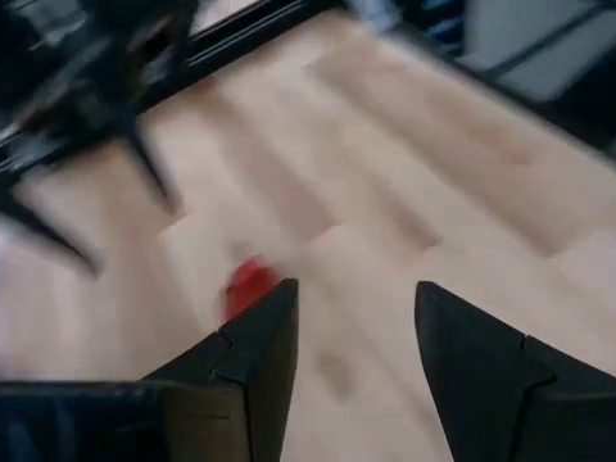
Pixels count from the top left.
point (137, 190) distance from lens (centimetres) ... 42.6
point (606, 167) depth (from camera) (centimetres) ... 29.6
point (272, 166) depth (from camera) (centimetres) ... 39.4
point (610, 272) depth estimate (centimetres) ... 25.1
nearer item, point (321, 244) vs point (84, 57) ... point (84, 57)
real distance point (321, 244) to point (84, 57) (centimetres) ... 19.6
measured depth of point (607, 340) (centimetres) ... 22.9
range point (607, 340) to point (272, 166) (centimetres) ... 29.1
